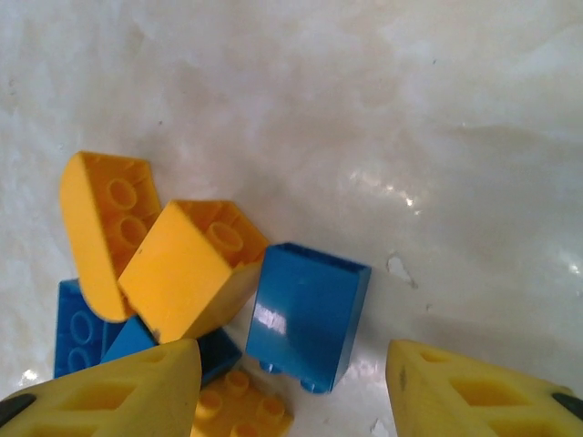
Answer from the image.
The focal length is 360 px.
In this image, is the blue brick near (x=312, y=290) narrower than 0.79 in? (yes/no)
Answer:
No
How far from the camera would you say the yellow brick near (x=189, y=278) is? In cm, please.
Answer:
Its depth is about 10.9 cm.
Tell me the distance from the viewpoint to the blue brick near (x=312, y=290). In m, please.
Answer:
About 0.108 m from the camera.
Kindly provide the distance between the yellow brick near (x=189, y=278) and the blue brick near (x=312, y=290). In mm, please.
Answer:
Looks like 38 mm.
